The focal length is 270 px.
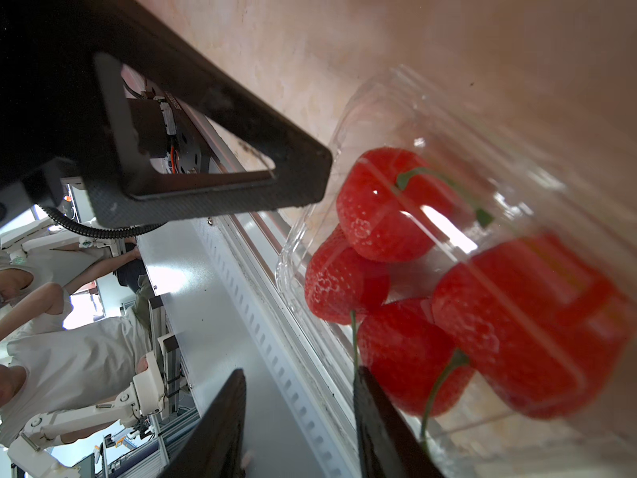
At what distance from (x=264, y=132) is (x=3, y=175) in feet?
0.214

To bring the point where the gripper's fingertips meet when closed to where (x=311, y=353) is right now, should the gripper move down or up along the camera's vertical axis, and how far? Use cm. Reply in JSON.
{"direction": "down", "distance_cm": 2.6}

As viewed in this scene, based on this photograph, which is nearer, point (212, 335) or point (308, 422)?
point (308, 422)

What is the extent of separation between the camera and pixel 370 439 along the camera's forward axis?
0.276ft

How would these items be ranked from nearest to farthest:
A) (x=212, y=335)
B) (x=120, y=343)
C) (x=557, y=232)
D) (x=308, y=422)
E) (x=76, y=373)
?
(x=557, y=232) < (x=308, y=422) < (x=212, y=335) < (x=76, y=373) < (x=120, y=343)

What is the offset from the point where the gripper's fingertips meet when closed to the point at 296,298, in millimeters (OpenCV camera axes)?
(-8, -10, 96)

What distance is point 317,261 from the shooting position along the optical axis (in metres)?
0.114

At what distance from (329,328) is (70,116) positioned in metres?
0.153

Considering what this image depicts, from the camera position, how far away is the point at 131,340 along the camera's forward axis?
3.552ft

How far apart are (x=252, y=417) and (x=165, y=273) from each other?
33.4cm

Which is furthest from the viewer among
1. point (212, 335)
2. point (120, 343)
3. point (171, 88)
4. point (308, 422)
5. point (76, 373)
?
point (120, 343)

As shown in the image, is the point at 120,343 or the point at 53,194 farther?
the point at 120,343

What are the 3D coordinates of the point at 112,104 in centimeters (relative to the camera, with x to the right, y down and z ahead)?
(-4.8, -2.9, 5.8)

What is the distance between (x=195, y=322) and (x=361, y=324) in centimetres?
38.4

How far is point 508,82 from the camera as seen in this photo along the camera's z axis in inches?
3.38

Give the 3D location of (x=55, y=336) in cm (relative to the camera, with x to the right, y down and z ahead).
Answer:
(-106.6, 37.0, 99.4)

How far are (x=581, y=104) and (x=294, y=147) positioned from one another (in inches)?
3.03

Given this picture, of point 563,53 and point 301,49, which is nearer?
point 563,53

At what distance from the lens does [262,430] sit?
0.292 metres

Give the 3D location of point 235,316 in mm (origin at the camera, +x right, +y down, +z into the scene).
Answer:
(-91, 78, 283)

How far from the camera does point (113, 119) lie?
0.195ft

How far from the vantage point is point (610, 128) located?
0.244ft

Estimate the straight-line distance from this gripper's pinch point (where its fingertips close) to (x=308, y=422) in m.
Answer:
0.148

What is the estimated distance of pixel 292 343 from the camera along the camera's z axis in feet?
0.662

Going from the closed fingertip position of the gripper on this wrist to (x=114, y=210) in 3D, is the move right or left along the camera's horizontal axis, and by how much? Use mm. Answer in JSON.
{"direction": "left", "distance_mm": 51}

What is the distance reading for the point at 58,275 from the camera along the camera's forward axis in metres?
1.323

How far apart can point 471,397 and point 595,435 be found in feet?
0.111
